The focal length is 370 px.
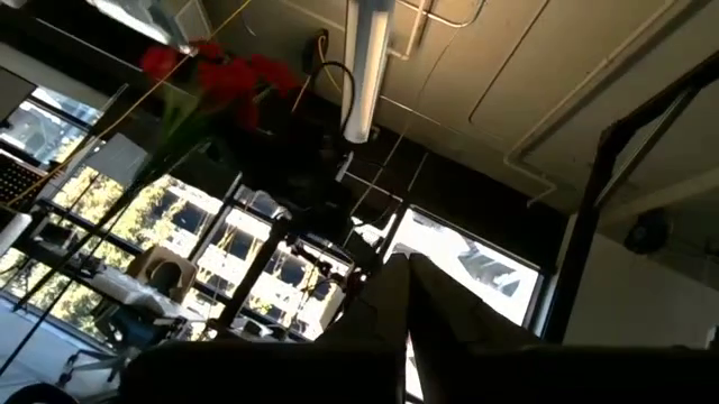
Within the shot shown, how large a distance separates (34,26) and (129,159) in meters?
1.804

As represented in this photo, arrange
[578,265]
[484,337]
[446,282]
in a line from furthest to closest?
[578,265] → [446,282] → [484,337]

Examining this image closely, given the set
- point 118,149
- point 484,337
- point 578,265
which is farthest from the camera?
point 118,149

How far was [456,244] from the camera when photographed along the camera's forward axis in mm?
3346

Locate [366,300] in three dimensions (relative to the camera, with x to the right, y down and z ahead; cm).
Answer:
(0.1, 1.9, 7.4)

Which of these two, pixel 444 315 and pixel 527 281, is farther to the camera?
pixel 527 281

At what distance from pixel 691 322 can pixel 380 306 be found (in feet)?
13.420

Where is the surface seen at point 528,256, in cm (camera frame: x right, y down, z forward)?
(146.1, 44.4, 319.5)

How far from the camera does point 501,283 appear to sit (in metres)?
3.304

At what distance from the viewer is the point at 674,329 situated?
9.780 ft

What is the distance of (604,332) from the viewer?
3.037 metres

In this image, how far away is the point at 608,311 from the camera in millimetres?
3097

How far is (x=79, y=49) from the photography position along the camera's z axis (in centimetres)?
240.6

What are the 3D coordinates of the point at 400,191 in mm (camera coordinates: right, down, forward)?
(329, -129, 3188)

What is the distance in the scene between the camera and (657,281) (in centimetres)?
313.9

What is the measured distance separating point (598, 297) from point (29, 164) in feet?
12.425

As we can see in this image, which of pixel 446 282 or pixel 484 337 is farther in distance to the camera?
pixel 446 282

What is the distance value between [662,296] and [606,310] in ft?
1.607

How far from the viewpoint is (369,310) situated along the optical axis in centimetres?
7.0

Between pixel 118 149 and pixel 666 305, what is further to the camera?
pixel 666 305

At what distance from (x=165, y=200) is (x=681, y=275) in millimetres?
4166

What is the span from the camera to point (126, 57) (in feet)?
8.126

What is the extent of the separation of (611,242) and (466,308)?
3.946 meters
